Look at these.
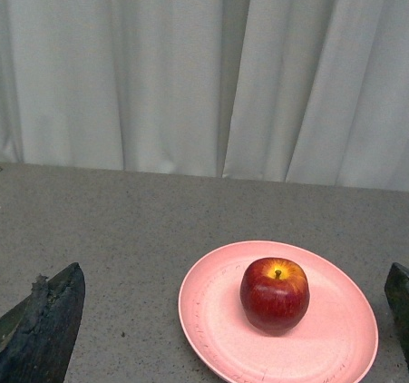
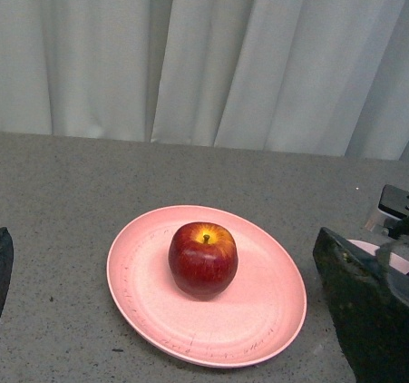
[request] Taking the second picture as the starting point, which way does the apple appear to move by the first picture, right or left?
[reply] Right
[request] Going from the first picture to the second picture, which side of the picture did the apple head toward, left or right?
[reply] Left
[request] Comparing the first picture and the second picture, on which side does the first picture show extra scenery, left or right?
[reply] Left
